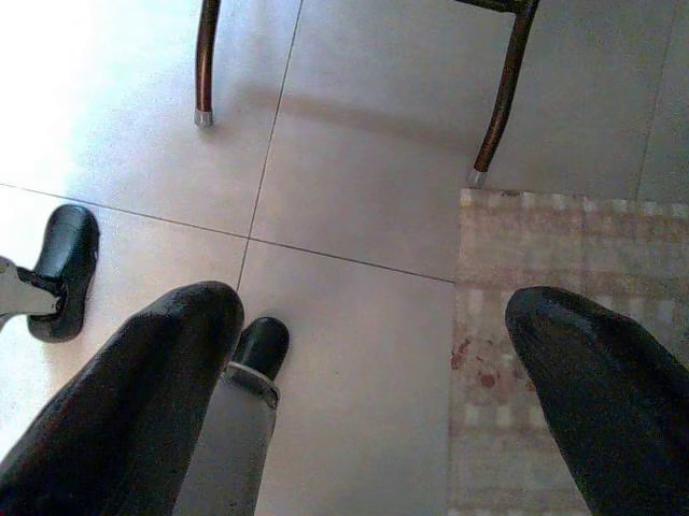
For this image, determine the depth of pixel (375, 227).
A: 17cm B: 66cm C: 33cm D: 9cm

B: 66cm

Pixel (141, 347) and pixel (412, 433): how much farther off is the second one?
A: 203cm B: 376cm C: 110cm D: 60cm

D: 60cm

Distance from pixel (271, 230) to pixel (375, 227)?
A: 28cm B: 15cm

B: 15cm

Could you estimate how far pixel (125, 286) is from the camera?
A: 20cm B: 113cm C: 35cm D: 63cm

D: 63cm

